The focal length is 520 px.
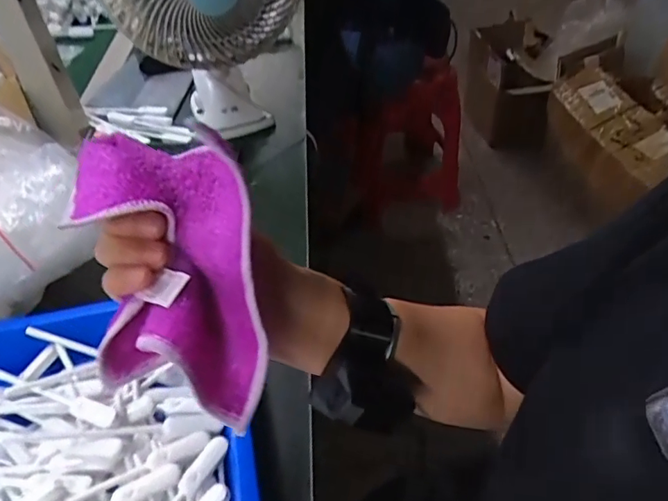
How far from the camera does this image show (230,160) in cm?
26.1

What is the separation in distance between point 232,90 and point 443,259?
89.8 cm

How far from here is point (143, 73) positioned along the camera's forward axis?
801 mm

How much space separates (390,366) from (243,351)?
10.4 cm

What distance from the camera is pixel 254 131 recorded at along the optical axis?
0.723 meters

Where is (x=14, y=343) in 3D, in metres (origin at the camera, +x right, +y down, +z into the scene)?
(-0.266, 0.077, 0.443)

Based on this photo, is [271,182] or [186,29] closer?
[186,29]

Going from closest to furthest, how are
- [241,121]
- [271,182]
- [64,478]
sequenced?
[64,478] < [271,182] < [241,121]

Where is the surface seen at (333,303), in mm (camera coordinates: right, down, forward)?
(0, 32, 314)

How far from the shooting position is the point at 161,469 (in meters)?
0.366

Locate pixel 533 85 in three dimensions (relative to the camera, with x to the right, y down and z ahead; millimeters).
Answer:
(738, -611, 1916)

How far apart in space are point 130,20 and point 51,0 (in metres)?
0.565

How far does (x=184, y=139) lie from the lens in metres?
0.686

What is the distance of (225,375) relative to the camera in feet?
0.908

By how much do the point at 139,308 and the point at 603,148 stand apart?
154.5 centimetres

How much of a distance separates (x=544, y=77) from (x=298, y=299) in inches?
81.14

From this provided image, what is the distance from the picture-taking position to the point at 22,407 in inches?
16.07

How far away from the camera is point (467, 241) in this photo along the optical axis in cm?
156.1

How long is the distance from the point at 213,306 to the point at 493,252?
53.77 inches

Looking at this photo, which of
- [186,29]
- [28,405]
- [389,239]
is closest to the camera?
[28,405]

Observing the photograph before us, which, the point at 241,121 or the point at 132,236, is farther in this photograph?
the point at 241,121

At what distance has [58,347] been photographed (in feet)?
1.462
